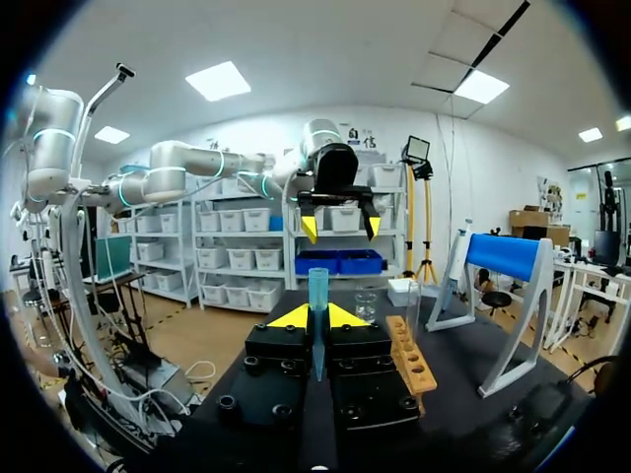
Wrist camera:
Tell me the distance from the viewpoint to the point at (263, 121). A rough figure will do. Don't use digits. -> Two hundred fifty-four centimetres.
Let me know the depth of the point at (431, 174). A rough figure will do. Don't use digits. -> One hundred eighty-nine centimetres.
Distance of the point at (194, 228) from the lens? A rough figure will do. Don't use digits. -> Two hundred fourteen centimetres.
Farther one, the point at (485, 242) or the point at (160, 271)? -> The point at (160, 271).
